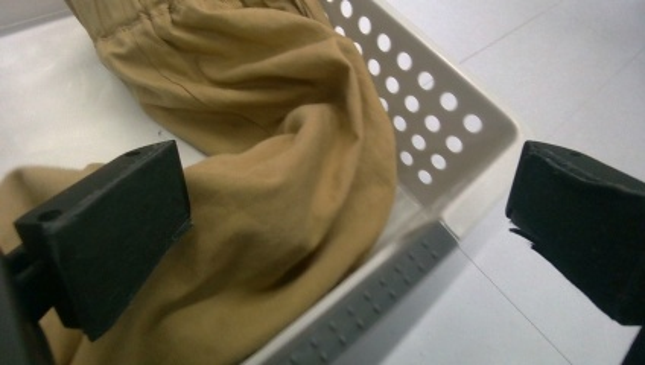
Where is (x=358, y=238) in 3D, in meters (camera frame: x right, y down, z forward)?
(0.016, 0.024, 0.145)

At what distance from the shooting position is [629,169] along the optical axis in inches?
9.81

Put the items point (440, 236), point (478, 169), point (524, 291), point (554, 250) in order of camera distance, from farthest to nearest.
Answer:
point (524, 291) > point (478, 169) > point (440, 236) > point (554, 250)

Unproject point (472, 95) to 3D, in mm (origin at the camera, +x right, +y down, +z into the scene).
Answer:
(65, -38, 143)

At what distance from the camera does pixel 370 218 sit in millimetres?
149

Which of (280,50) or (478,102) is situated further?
(280,50)

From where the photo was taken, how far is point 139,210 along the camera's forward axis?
69mm

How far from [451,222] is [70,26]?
27.9 cm

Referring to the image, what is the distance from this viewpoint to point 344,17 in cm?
17.9

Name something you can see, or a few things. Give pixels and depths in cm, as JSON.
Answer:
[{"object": "cloth", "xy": [289, 206], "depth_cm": 12.6}, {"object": "basket wall", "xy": [426, 114], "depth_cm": 16.7}]

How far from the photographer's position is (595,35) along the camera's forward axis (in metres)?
0.33

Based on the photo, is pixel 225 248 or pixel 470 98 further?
pixel 470 98

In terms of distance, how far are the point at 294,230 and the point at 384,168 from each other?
0.05 metres

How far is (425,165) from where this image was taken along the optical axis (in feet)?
0.60

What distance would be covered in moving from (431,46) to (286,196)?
0.10 m

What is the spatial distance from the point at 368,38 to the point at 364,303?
0.14m

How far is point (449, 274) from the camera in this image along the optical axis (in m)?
0.19

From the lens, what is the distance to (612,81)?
0.986 ft
